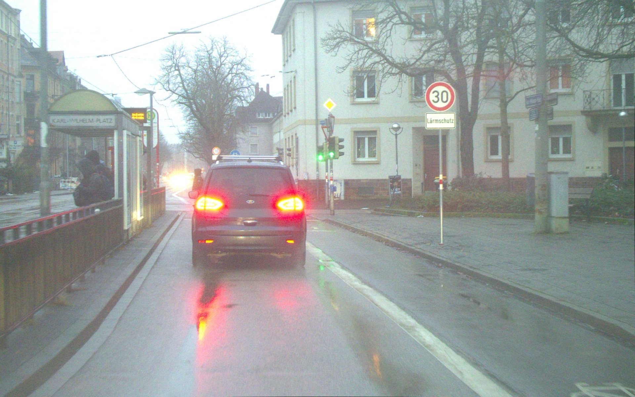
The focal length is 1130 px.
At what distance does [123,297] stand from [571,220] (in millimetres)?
13257

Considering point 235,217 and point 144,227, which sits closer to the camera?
point 235,217

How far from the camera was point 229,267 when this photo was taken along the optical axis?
1756cm

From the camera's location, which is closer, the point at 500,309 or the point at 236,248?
the point at 236,248

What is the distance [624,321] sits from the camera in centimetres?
1146

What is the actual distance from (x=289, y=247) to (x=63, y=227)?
556 cm

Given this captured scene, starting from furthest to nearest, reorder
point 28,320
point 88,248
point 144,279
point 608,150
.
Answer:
point 608,150, point 144,279, point 88,248, point 28,320

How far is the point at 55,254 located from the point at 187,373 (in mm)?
3210

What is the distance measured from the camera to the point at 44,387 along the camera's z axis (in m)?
8.04

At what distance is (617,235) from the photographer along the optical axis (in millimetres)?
22530

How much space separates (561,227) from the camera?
22.1 meters

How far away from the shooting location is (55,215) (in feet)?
40.1

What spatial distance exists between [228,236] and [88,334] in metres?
7.12

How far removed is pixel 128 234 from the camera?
20.2 metres

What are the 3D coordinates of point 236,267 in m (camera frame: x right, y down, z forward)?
(-1.20, 1.11, 17.23)

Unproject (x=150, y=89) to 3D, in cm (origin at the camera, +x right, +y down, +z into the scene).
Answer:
(-516, -326, 3544)

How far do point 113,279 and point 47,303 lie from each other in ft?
13.6

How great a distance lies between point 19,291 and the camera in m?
9.28

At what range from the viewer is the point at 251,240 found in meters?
17.2

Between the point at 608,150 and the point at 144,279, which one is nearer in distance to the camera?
the point at 144,279

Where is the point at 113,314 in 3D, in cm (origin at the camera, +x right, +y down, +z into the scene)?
(-213, 125, 1195)

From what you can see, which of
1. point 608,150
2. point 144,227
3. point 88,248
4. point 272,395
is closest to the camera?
point 272,395

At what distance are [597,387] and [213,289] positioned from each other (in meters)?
9.47
